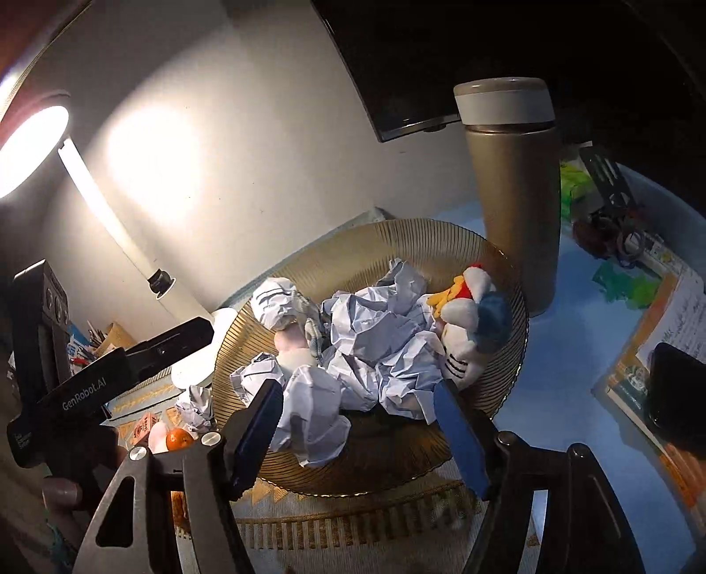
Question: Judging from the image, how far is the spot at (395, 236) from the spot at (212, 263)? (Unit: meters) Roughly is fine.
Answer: 0.30

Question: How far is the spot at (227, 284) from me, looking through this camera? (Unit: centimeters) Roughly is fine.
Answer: 43

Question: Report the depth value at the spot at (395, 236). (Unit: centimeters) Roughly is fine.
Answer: 28

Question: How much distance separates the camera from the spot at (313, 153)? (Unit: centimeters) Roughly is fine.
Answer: 32

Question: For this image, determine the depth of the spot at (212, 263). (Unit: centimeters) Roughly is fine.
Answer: 40

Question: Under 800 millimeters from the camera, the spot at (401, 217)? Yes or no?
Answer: yes

